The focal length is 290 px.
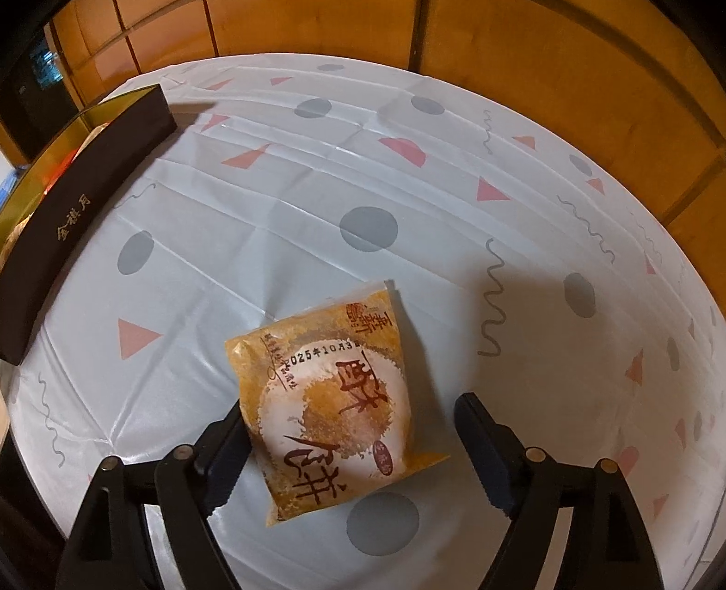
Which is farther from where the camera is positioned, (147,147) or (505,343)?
(147,147)

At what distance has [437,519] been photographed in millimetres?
90

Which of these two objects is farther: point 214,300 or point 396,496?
point 214,300

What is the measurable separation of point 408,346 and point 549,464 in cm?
7.7

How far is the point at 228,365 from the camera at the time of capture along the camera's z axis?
0.111 m

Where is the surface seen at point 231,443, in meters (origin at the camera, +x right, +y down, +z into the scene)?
(-0.043, 0.048, 0.077)

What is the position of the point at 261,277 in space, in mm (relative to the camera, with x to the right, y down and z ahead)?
(-49, -9, 131)

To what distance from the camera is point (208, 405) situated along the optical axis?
0.337 feet

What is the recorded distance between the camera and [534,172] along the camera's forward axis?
18.4 centimetres

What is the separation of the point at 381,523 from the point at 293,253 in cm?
13.0

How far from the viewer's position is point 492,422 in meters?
0.084

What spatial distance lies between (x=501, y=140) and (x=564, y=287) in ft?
0.457

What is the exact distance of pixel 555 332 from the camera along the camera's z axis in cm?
13.0

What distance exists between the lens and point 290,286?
130 mm

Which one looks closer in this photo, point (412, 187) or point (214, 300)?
point (214, 300)

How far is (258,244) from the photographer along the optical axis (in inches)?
5.44

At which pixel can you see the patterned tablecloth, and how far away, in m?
(362,180), 0.162 m
